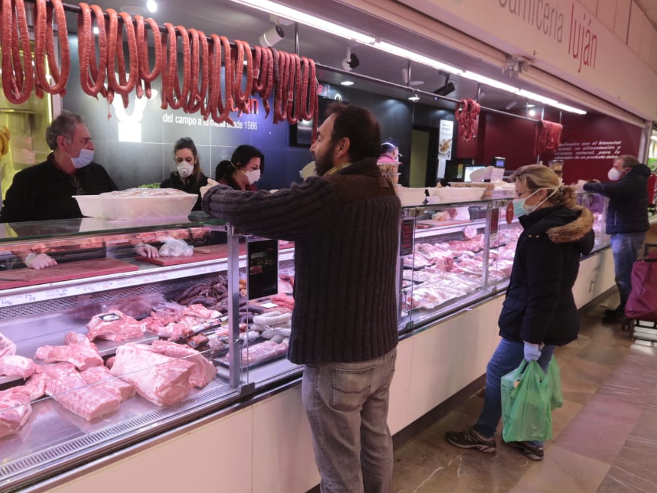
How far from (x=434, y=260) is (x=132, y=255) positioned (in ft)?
9.19

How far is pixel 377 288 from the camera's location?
2233 millimetres

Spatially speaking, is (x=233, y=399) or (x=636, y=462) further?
(x=636, y=462)

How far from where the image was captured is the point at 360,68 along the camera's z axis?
306 inches

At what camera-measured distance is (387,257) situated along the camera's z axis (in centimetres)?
226

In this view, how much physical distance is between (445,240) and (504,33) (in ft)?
6.11

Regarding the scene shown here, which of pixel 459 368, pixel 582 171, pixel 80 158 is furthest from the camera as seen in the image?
pixel 582 171

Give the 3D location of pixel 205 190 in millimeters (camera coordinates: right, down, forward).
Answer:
(-533, -237, 2140)

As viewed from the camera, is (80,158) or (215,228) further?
(80,158)

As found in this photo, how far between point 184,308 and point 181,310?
0.04 metres

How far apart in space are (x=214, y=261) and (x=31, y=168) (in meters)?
1.74

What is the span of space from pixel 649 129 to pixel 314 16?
8651 mm

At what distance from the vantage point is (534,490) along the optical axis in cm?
330

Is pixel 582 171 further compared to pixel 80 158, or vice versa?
pixel 582 171

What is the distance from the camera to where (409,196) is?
3.44m

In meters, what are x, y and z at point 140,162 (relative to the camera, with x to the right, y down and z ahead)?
(-2.22, -0.99, 5.79)

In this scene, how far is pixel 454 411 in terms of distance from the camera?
4331mm

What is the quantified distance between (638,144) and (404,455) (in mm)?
8682

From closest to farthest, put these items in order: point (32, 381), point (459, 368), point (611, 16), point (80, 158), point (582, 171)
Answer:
point (32, 381) → point (80, 158) → point (459, 368) → point (611, 16) → point (582, 171)

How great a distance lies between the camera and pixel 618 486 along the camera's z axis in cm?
343

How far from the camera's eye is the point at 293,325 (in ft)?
7.23

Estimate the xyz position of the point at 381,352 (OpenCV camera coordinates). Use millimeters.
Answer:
(220, 468, 2270)

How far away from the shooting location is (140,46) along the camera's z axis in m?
2.54
